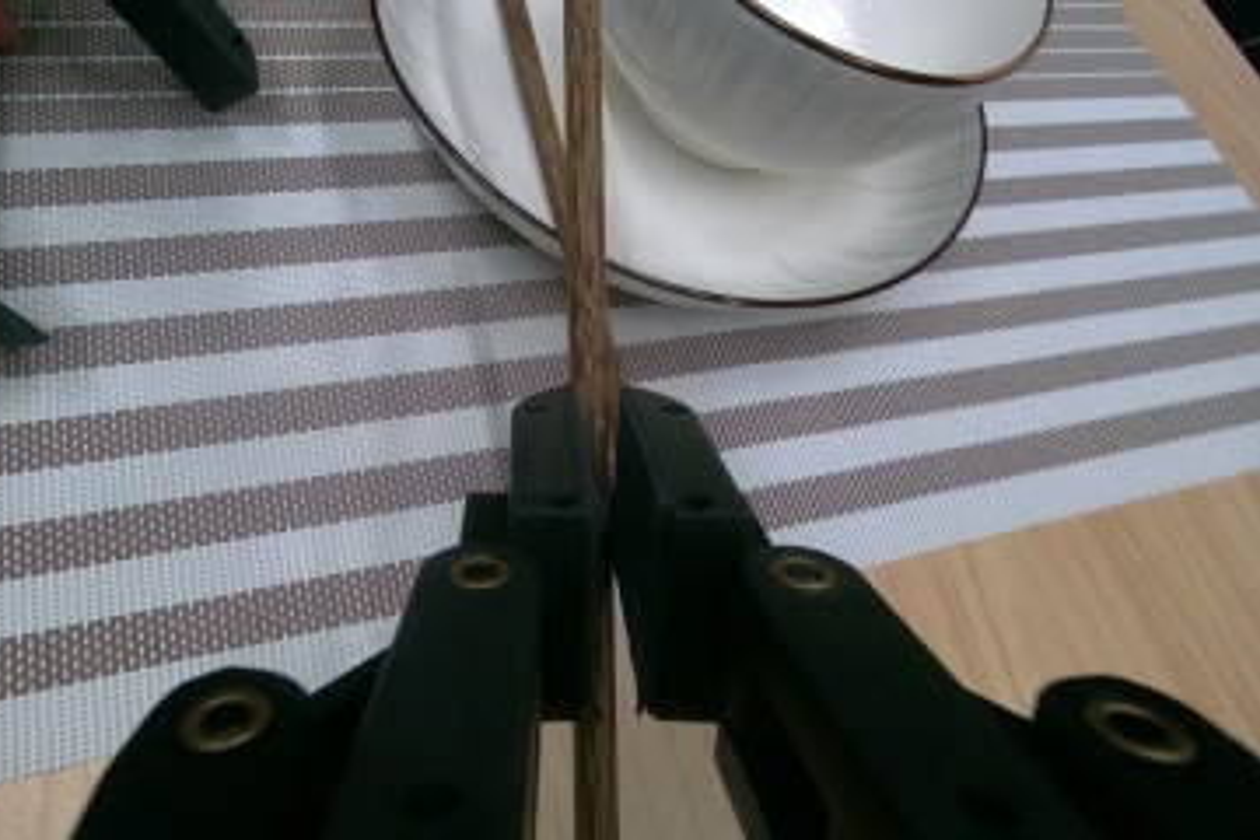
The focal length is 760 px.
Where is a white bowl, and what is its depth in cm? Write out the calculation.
Pixel: (813, 71)
Edges: (631, 87), (988, 87)
Apparent span = 988 - 631 = 357 px
Actual span ≈ 7.9 cm
Depth = focal length * actual span / apparent span = 760 * 7.9 / 357 = 16.8 cm
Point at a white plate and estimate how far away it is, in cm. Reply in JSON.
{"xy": [761, 253], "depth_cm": 21.5}
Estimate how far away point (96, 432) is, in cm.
16.5
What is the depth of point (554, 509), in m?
0.078
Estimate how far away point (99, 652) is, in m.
0.149
